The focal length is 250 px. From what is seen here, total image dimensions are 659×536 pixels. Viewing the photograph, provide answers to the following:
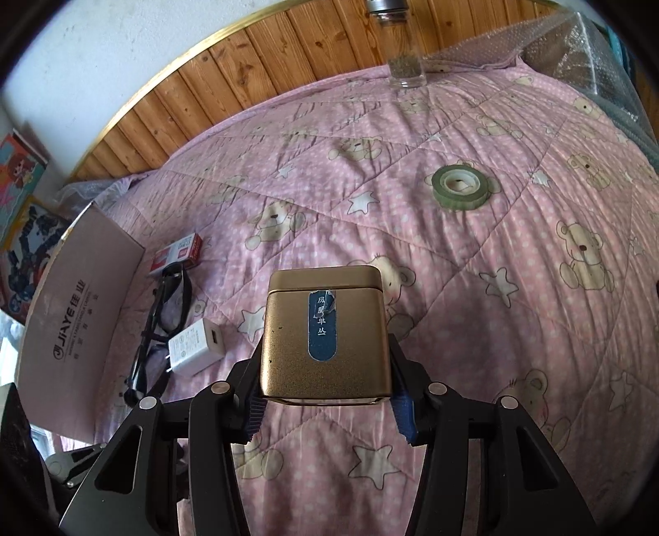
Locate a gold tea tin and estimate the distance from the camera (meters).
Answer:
[325, 333], 0.086 meters

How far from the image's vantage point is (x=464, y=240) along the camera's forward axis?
154 mm

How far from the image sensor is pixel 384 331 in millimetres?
86

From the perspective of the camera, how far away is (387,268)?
0.163 m

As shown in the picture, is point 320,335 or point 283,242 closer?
point 320,335

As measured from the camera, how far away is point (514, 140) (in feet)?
0.618

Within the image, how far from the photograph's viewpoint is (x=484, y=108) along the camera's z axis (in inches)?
9.32

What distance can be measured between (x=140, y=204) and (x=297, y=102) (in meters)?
0.417

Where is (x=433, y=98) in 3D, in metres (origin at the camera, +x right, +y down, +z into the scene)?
(0.156, -0.256, 0.283)

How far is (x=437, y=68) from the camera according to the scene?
34.8cm

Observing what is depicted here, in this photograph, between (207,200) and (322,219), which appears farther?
(207,200)

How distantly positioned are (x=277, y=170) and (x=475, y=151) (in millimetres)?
223

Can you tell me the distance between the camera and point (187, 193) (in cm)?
35.9

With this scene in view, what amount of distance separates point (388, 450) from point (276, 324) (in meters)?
0.089

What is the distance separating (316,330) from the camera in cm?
8.7

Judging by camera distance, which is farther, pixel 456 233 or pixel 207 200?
pixel 207 200

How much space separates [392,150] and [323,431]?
0.826ft

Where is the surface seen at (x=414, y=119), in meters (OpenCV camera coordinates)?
(0.109, -0.189, 0.258)
